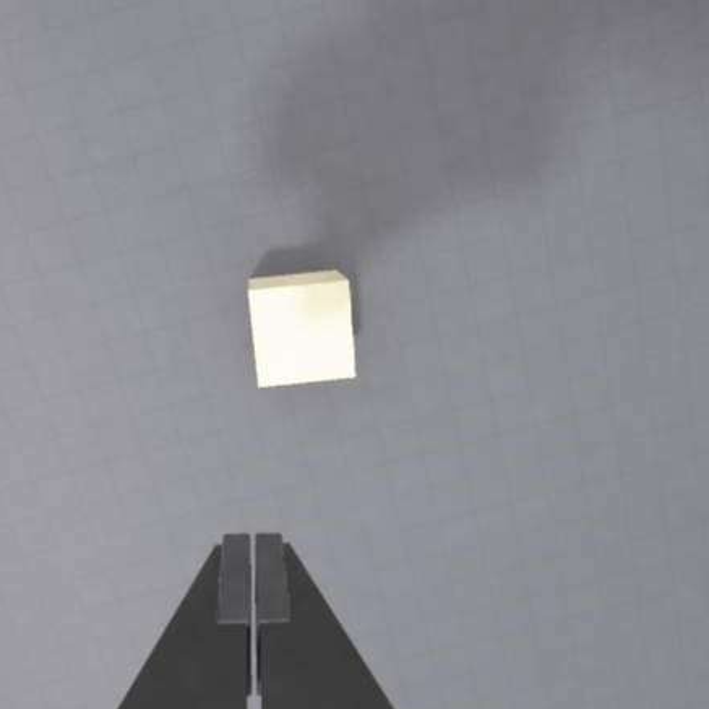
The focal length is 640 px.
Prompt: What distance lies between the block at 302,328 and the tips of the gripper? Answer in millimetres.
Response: About 102 mm

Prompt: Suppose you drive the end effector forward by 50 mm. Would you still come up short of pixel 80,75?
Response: Yes

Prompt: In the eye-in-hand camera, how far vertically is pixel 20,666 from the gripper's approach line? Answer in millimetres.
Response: 122 mm down

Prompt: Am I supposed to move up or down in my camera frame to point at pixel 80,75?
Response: Up

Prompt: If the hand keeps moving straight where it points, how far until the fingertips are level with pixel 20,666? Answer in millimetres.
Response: About 135 mm

